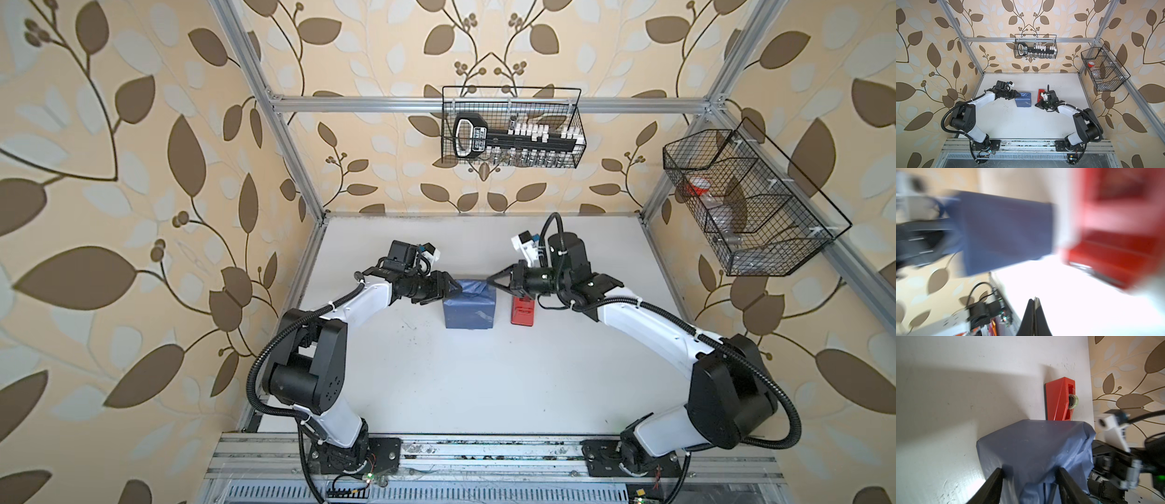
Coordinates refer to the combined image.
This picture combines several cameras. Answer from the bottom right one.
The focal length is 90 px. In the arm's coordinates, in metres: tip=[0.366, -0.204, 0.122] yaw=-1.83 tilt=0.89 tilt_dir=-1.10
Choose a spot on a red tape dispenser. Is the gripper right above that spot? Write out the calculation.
Red tape dispenser: at (1057, 400)
Spot straight below the gripper: (1030, 472)
Error right in the picture: about 0.151 m
Error up in the picture: about 0.109 m
Picture right, in the arm's axes = (cos(yaw), sin(yaw)) = (cos(-1.83), sin(-1.83)) = (-0.256, -0.967)
Picture up, in the arm's axes = (-sin(yaw), cos(yaw)) = (0.967, -0.256)
Move = error right * picture right + error up * picture up = 0.151 * (-0.256, -0.967) + 0.109 * (0.967, -0.256) = (0.067, -0.174) m
New position = tip + move = (0.366, -0.204) + (0.067, -0.174) = (0.433, -0.378) m
Length of the move = sqrt(0.067^2 + (-0.174)^2) = 0.186 m
Lined up (within 0.02 m)? 0.186 >= 0.02, so no
